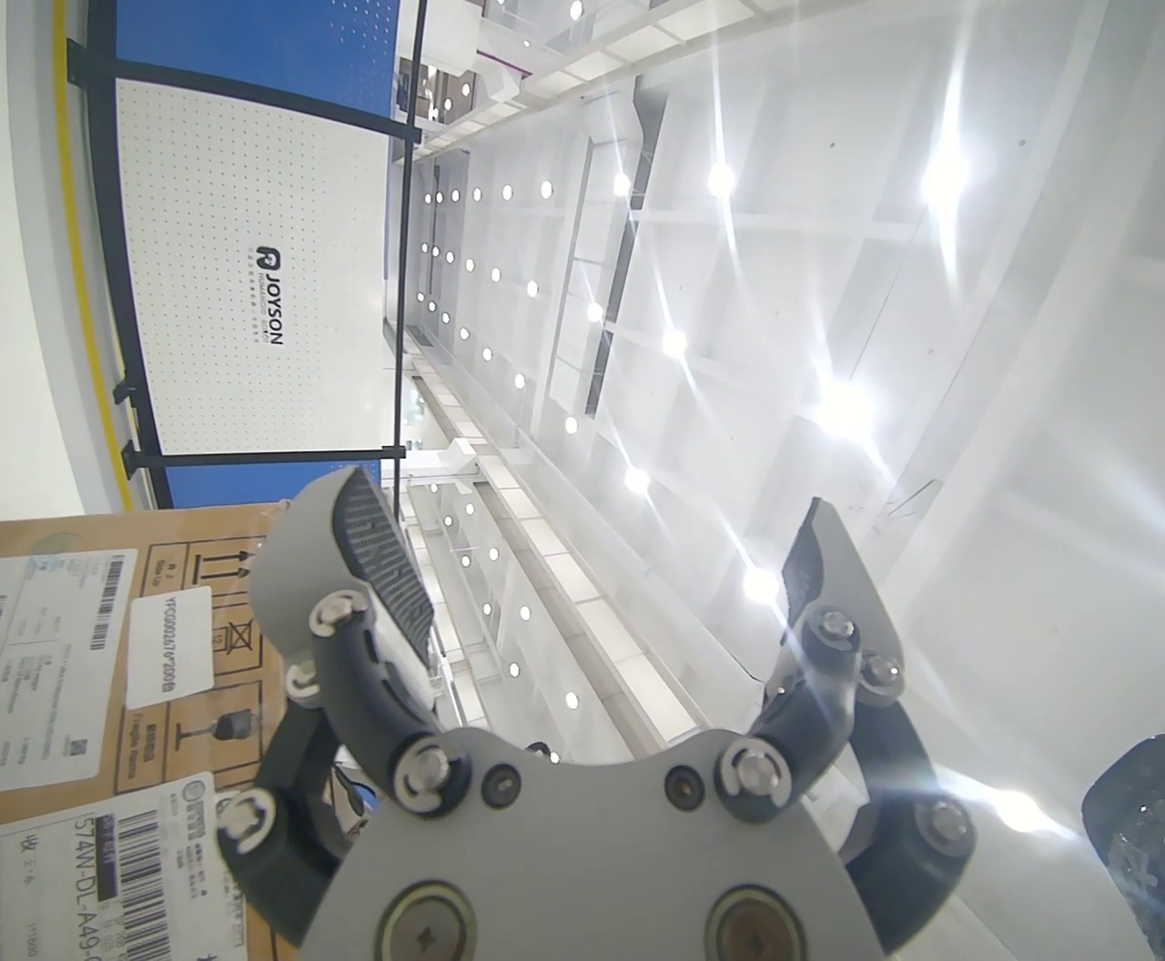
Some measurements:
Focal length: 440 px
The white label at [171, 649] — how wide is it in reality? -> ~31 mm.
